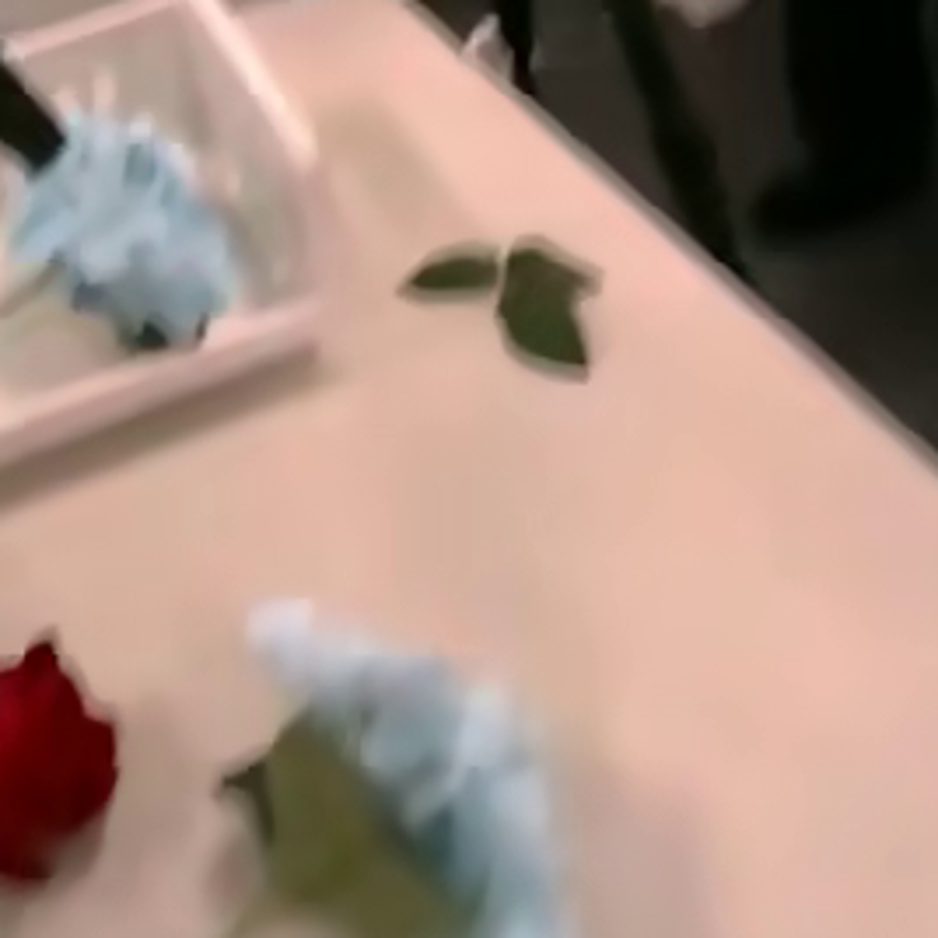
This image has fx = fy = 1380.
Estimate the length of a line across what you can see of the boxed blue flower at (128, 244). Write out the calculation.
Actual size: about 10.7 cm
Edges: (82, 311), (188, 162)
Size in pixels = sqrt((188 - 82)^2 + (311 - 162)^2) = 183 px
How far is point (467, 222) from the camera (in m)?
0.822
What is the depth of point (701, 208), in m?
1.283
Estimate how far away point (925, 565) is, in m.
0.569
